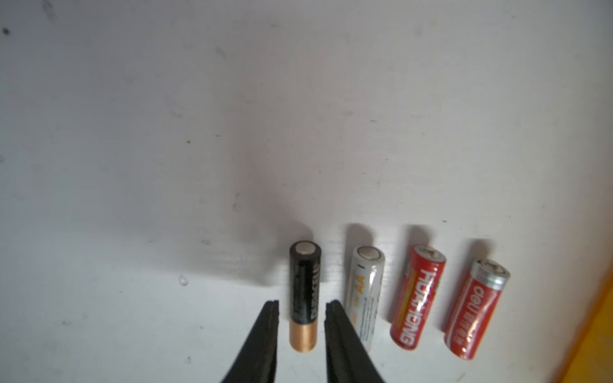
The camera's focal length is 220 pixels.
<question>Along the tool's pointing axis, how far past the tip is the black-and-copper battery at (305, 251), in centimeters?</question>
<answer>0.7 centimeters</answer>
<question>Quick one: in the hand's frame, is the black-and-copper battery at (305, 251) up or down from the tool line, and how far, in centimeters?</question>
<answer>up: 2.5 centimeters</answer>
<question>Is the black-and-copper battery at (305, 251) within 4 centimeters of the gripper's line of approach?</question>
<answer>yes</answer>
